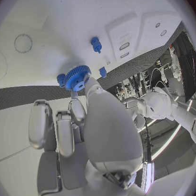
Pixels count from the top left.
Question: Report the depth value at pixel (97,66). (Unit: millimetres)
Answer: About 183 millimetres

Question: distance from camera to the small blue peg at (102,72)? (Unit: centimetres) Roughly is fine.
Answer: About 20 centimetres

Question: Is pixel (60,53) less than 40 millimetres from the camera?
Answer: Nope

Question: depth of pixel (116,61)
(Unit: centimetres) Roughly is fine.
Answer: About 18 centimetres

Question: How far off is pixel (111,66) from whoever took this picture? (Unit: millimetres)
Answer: About 216 millimetres

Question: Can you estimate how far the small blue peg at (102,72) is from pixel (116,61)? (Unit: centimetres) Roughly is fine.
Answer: About 5 centimetres

